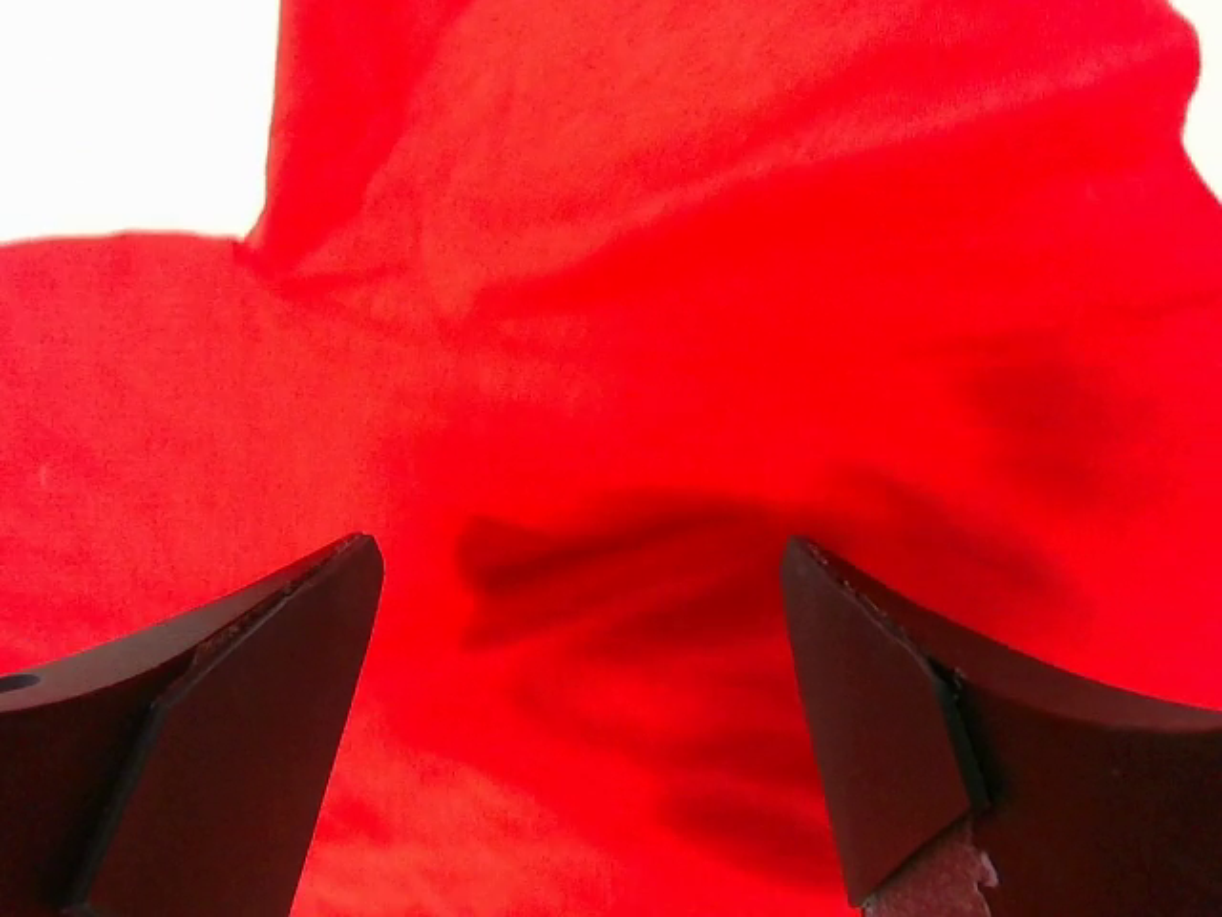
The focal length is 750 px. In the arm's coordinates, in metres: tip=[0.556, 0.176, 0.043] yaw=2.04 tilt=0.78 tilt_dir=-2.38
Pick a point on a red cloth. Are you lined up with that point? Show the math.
Red cloth: at (608, 297)
Spot straight below the gripper: (598, 538)
Error right in the image ~ 0.002 m
Error up in the image ~ 0.051 m
Image right, in the arm's axes = (cos(yaw), sin(yaw)) = (cos(2.04), sin(2.04)) = (-0.452, 0.892)
Image up, in the arm's axes = (-sin(yaw), cos(yaw)) = (-0.892, -0.452)
Move = error right * image right + error up * image up = 0.002 * (-0.452, 0.892) + 0.051 * (-0.892, -0.452) = (-0.046, -0.021) m
Target = tip + move = (0.556, 0.176) + (-0.046, -0.021) = (0.510, 0.155) m
Distance to move = sqrt((-0.046)**2 + (-0.021)**2) = 0.051 m
Lined up (within 0.02 m)? 0.051 >= 0.02, so no
